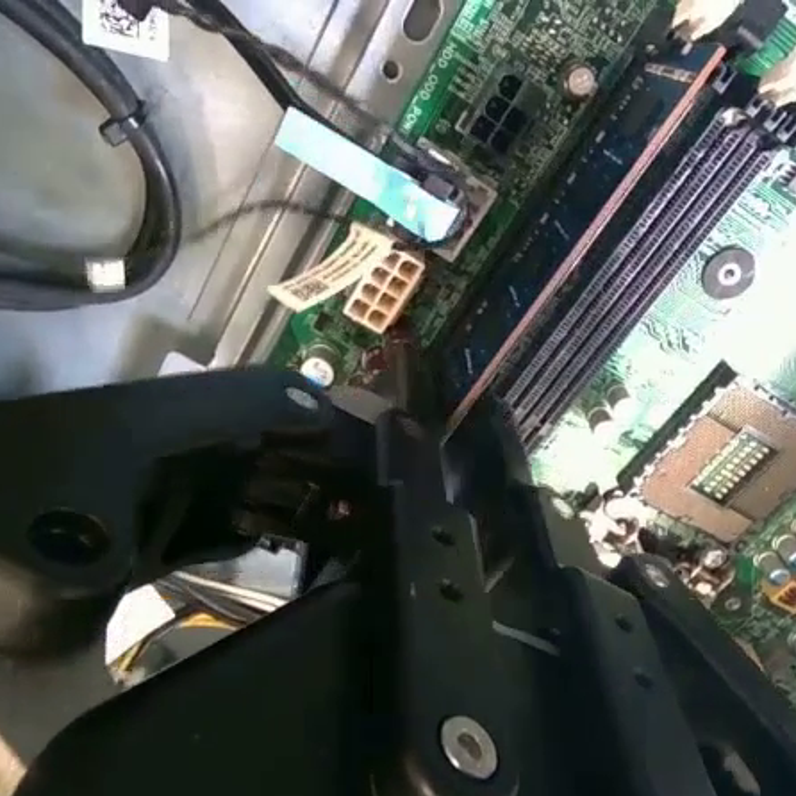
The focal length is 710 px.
Operator: Say the square processor socket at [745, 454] is blown rightward. Does it drift toward the edge or the middle of the image?
Robot: the edge
Operator: Cutting the print down the middle and keeping only the right piece, would you still have most of the square processor socket?
Robot: yes
